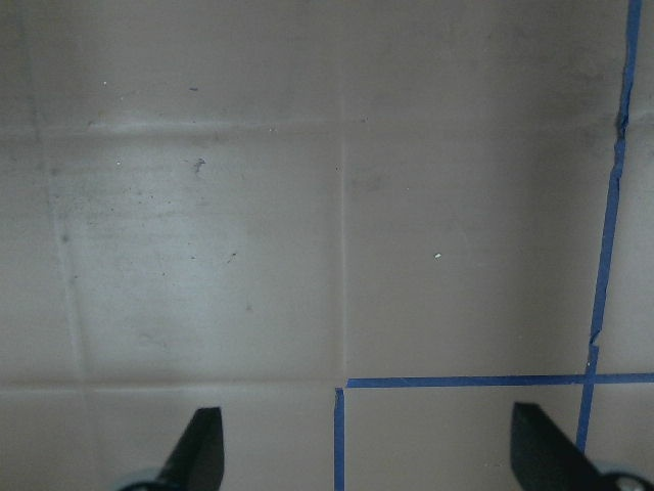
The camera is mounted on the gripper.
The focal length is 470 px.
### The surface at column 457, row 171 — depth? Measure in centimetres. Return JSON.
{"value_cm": 38.4}

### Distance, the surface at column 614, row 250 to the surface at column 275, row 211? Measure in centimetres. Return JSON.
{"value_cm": 28.7}

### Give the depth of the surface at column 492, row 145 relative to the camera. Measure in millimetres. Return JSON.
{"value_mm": 379}

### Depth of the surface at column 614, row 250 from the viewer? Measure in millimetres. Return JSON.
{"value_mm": 398}

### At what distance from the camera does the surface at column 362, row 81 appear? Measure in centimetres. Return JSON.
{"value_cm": 36.8}

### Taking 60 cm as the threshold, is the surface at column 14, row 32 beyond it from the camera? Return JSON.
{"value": false}

